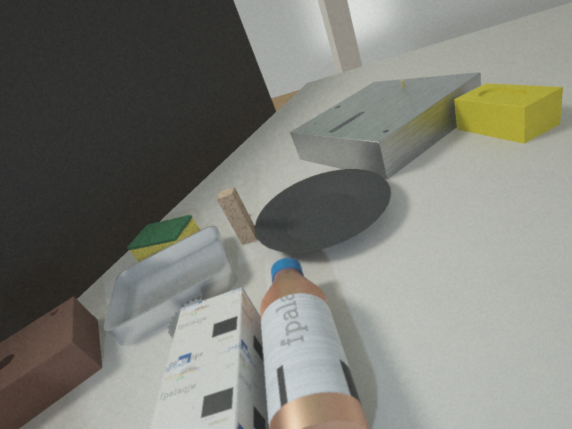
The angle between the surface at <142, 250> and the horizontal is 89 deg.
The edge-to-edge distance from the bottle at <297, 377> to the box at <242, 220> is 11 centimetres.
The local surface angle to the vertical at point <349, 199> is 89 deg.
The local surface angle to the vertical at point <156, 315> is 0 deg.
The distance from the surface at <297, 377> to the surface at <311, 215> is 25 centimetres.
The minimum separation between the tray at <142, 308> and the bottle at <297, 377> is 7 centimetres.
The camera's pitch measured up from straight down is 60 deg.
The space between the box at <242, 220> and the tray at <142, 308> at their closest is 2 centimetres.
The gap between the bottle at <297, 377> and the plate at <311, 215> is 3 centimetres.
